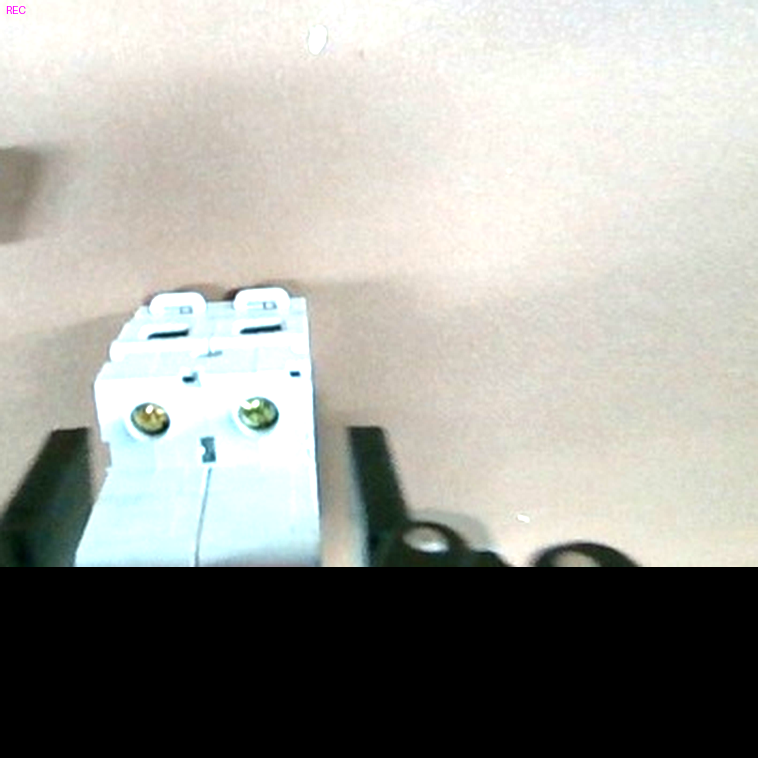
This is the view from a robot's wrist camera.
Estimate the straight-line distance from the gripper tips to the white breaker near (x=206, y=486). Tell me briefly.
Approximately 3.3 cm.
